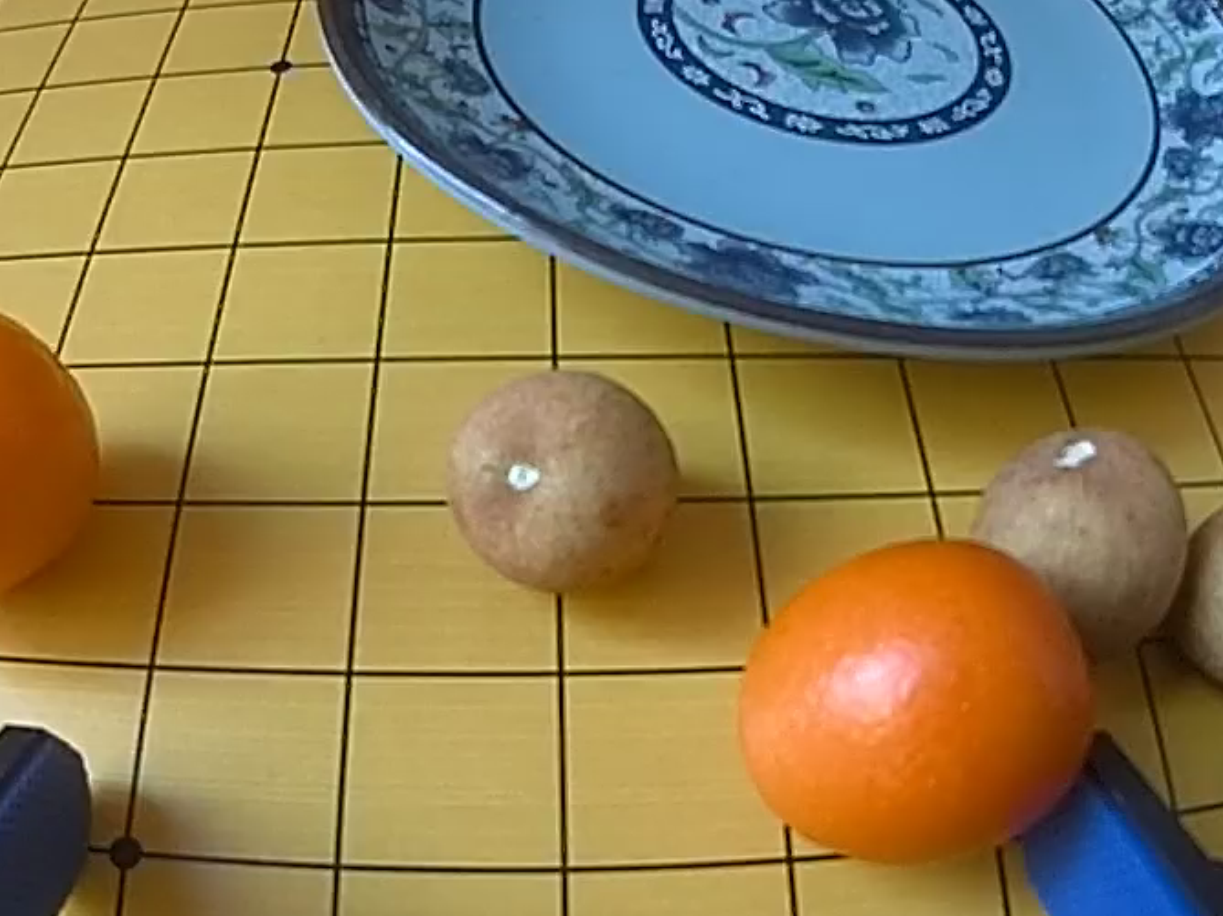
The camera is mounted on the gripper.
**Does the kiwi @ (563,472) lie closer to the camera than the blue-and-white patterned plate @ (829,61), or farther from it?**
closer

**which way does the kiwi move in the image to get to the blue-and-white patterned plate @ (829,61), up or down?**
up

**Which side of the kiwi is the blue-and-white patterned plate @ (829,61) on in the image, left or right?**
right

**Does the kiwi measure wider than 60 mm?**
No

